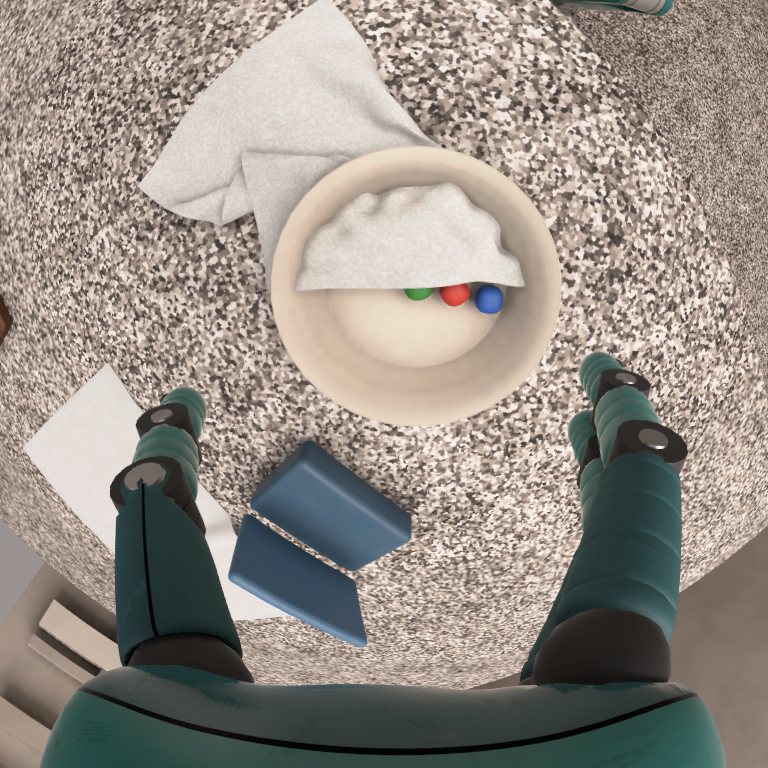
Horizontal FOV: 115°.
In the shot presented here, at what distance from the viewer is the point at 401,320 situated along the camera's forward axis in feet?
1.002

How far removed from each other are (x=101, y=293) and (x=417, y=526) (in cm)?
42.8

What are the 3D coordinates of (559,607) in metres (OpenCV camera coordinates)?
(0.025, 0.032, 0.045)

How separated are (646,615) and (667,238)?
0.345 metres

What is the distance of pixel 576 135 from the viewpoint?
227mm

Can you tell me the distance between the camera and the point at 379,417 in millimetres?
292

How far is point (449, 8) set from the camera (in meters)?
0.187

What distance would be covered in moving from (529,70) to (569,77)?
0.034 meters

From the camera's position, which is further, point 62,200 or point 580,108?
point 62,200

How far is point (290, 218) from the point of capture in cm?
22.6

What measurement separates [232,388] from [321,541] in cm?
18.5

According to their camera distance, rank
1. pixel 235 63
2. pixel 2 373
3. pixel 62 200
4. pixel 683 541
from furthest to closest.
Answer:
pixel 683 541, pixel 2 373, pixel 62 200, pixel 235 63

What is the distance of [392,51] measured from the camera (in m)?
0.209

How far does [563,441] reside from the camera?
354 millimetres

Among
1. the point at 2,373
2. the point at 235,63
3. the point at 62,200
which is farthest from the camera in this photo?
the point at 2,373

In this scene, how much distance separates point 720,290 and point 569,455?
23.7 centimetres

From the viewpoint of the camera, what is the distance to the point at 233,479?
0.404 m

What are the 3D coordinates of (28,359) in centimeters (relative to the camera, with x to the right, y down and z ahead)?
(-47.0, -3.2, 35.2)

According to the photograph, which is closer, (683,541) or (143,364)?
(143,364)

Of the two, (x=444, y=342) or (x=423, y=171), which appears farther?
(x=444, y=342)

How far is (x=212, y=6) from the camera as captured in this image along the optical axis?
0.604 ft

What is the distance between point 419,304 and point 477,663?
71.8cm

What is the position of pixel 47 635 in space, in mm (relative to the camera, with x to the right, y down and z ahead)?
(-1030, 770, 660)
